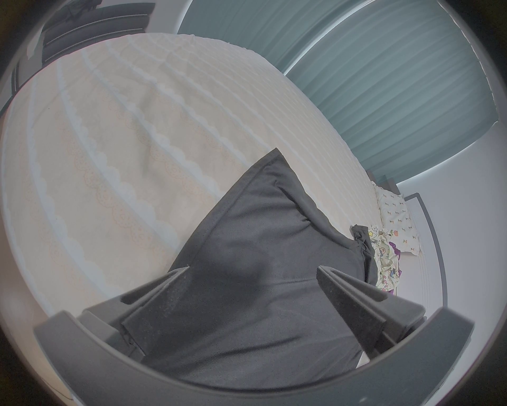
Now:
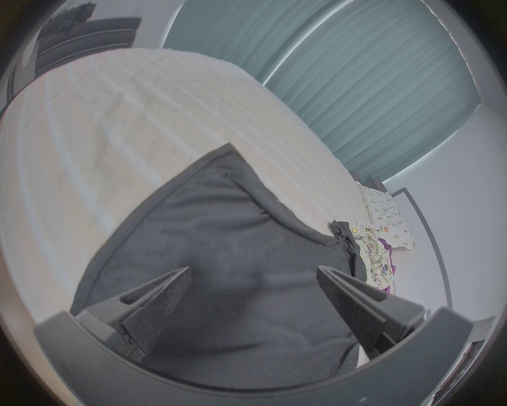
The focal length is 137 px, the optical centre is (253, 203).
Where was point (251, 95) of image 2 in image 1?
[279, 89]
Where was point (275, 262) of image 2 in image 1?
[313, 265]
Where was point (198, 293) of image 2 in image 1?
[260, 297]
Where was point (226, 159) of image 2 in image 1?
[273, 166]
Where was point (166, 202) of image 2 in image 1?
[228, 213]
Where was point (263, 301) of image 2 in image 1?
[304, 299]
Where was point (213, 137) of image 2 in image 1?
[257, 139]
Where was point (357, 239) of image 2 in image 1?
[372, 243]
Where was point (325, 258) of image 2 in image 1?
[347, 260]
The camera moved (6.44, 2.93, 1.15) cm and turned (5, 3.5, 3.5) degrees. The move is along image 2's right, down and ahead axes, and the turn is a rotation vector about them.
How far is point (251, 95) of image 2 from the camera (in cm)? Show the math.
Same point in image 1: (279, 89)
Lens distortion: too large to triangulate
Depth ≈ 54.0 cm
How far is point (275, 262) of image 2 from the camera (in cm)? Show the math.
Same point in image 1: (313, 265)
Lens distortion: too large to triangulate
Depth ≈ 19.7 cm
